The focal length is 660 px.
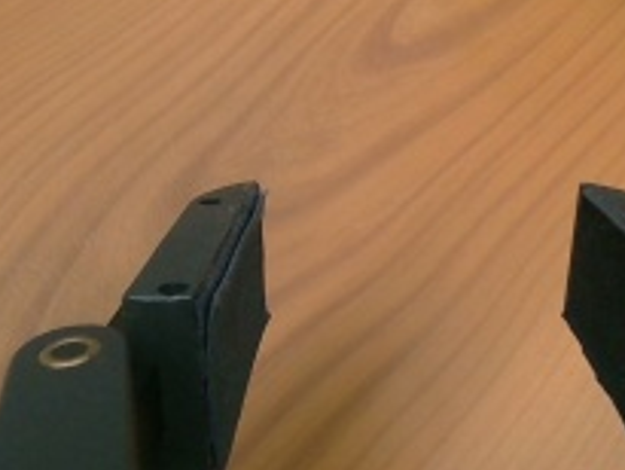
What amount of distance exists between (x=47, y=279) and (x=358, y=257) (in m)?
0.074

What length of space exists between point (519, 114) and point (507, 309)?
0.185 feet

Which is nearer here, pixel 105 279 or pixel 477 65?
pixel 105 279

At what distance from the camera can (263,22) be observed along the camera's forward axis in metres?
0.185

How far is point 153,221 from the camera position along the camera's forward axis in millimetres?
165

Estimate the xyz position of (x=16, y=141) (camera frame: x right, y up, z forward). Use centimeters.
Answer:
(-7.3, 2.3, 16.9)

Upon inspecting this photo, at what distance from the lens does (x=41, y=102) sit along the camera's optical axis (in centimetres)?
17.3

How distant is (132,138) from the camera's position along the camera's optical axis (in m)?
0.171

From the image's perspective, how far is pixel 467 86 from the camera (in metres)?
0.183

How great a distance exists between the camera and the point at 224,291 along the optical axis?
79mm

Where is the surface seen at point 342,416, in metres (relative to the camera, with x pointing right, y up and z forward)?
(0.007, -0.042, 0.154)

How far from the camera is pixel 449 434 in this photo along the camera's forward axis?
155mm

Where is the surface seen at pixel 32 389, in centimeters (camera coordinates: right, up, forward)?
(-2.6, -1.4, 6.5)

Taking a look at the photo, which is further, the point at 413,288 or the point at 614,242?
the point at 413,288

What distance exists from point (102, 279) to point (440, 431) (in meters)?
0.087

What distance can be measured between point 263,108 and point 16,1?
0.073m

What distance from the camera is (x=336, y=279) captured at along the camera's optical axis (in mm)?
164

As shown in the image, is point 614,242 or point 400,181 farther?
point 400,181

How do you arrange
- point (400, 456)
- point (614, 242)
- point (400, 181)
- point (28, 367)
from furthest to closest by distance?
point (400, 181)
point (400, 456)
point (614, 242)
point (28, 367)

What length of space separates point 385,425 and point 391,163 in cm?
6.6

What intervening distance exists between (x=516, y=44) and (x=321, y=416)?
0.119 meters

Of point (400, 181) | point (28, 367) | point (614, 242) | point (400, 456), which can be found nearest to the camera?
point (28, 367)

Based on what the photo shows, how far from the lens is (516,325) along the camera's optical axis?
0.164 metres
